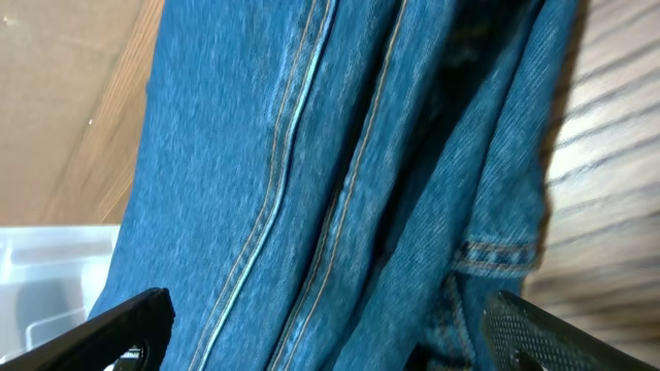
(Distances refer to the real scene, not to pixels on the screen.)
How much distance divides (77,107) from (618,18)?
59.0 centimetres

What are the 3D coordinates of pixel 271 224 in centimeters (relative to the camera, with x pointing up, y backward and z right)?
(-1.7, -14.1, -2.3)

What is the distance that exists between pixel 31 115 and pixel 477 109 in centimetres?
59.6

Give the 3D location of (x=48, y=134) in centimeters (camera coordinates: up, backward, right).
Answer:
(7.8, -51.8, -43.5)

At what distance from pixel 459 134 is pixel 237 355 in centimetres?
13.8

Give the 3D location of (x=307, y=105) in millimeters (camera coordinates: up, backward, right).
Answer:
(28, -118, -7)

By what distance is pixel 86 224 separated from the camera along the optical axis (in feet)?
1.676

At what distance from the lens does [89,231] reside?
13.54 inches

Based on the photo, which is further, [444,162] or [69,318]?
[69,318]

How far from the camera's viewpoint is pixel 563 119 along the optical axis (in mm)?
115

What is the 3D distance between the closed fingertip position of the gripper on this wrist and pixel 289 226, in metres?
0.046

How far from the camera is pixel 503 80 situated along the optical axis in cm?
10.6

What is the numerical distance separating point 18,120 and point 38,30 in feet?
0.619

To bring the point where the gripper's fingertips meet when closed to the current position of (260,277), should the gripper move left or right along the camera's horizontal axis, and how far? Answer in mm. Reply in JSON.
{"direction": "left", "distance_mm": 29}

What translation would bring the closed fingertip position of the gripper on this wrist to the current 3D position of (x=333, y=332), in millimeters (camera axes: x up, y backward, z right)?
(-24, -38, 3)

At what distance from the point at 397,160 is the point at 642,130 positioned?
0.076 metres

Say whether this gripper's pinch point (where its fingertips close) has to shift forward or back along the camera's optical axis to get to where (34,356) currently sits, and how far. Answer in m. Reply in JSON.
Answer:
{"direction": "back", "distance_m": 0.037}

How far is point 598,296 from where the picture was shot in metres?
0.109

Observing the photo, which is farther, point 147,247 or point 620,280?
point 147,247

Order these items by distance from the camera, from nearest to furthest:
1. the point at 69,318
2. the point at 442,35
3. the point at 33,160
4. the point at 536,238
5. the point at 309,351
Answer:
1. the point at 442,35
2. the point at 536,238
3. the point at 309,351
4. the point at 69,318
5. the point at 33,160

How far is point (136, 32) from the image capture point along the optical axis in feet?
1.198

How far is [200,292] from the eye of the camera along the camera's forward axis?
175 mm

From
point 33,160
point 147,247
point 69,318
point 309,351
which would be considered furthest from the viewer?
point 33,160

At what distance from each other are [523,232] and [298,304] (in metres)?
0.088

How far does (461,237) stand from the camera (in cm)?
11.5

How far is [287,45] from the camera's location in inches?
4.78

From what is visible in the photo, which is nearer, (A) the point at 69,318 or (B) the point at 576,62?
(B) the point at 576,62
